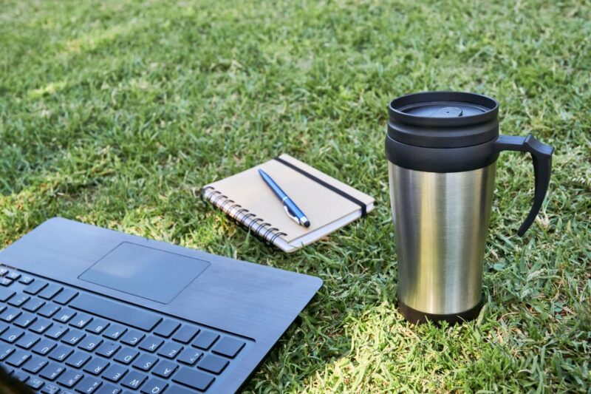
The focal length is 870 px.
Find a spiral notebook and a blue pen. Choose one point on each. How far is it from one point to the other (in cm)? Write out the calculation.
Spiral notebook: at (300, 188), depth ≈ 90.5 cm
Blue pen: at (286, 201), depth ≈ 86.6 cm
Difference in the image plane ≈ 1.9 cm
Depth difference = 90.5 − 86.6 = 3.9 cm
Total distance = √(difference in the image plane² + depth difference²) = √(1.9² + 3.9²) = 4.3 cm
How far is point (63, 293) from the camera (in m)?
0.740
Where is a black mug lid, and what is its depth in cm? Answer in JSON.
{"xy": [442, 120], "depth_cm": 61.7}
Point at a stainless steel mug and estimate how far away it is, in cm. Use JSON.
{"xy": [448, 198], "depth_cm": 65.0}
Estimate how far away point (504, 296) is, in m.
0.738
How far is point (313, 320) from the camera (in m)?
0.732
